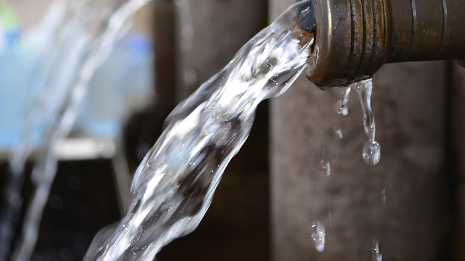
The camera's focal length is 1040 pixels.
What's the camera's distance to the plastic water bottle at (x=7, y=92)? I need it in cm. 231.2 cm
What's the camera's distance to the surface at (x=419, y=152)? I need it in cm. 78.9 cm
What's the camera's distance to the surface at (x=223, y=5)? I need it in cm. 141.6 cm
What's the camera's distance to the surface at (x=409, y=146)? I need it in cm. 78.4 cm
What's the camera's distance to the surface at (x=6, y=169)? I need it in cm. 129.8 cm
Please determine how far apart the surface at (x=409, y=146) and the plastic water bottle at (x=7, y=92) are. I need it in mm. 1668 mm
